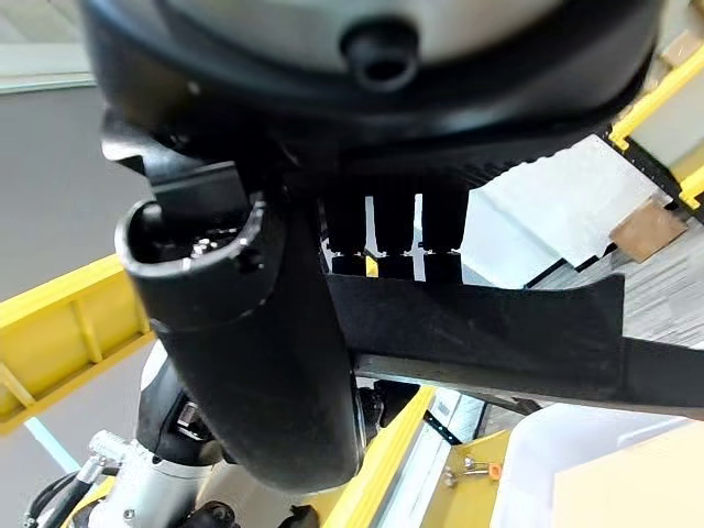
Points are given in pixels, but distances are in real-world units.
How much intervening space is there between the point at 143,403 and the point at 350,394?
0.172 metres

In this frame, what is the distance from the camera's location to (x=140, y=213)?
61 mm

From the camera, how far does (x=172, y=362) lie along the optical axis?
0.066 m

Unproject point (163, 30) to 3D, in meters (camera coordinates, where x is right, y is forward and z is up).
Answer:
(-0.024, 0.042, 0.031)

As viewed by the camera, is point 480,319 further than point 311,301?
Yes

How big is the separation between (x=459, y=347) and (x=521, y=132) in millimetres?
57

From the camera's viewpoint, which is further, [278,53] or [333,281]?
[333,281]

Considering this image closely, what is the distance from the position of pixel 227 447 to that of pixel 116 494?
172mm

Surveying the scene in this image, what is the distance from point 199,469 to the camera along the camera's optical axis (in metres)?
0.192

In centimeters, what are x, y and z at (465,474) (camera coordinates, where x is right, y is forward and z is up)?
(37.3, 110.7, -66.9)

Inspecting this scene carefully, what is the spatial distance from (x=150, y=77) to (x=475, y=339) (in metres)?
0.090

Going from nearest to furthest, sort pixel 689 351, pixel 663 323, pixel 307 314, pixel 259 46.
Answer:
pixel 259 46 → pixel 307 314 → pixel 689 351 → pixel 663 323

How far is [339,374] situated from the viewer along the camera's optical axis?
0.077 m

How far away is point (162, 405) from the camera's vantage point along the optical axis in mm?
189

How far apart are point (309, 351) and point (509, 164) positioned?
5.4 cm

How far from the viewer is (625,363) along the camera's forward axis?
0.289 feet

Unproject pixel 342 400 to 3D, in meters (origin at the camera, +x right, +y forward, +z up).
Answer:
(-0.002, 0.078, -0.030)

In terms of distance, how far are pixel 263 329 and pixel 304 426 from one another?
2.8 cm

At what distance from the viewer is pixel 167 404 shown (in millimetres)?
188

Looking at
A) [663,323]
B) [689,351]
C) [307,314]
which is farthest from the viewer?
[663,323]

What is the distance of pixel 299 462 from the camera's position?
0.081 meters

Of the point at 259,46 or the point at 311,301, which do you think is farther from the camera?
the point at 311,301

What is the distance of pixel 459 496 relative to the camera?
1066 millimetres
